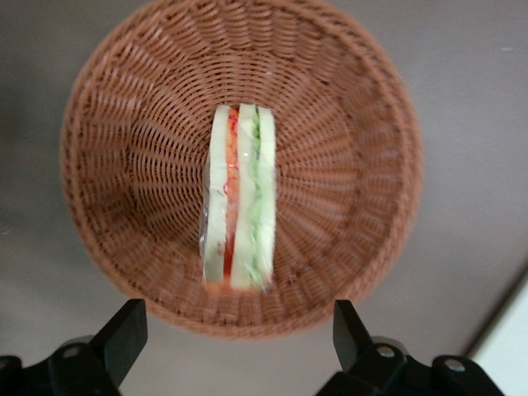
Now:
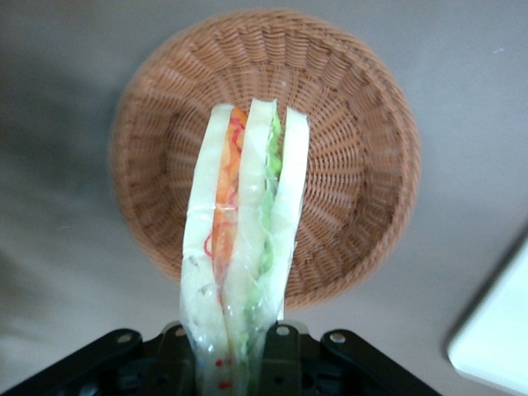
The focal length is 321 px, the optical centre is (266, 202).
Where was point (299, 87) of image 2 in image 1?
[286, 78]
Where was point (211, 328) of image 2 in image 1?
moved
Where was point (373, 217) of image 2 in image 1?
[367, 230]
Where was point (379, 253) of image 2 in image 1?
[374, 272]
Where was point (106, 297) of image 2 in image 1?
[54, 318]
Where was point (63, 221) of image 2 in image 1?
[6, 225]
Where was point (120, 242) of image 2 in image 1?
[73, 252]
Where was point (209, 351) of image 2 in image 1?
moved
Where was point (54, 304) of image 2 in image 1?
out of view
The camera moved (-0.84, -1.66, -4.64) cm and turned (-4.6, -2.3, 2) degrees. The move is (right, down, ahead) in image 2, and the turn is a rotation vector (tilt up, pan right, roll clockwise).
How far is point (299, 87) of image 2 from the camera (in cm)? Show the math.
Match in image 1: (286, 78)
Lens distortion: small
Without the rotation = (286, 78) rotated by (4.6, 2.3, -2) degrees = (295, 46)
Shift in y = 46 - 87 = -41 px
Pixels from centre = 46 - 202 = -156 px
Depth = (focal length × move down - pixels from centre × move ahead) / shift = (321 × (-1.66) - (-156) × (-4.64)) / (-41) = (-532.86 - 723.84) / (-41) = -1256.7 / (-41) = 30.7 cm
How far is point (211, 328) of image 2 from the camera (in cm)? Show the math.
Match in image 1: it moved, so can't triangulate
Estimated depth ≈ 10.8 cm
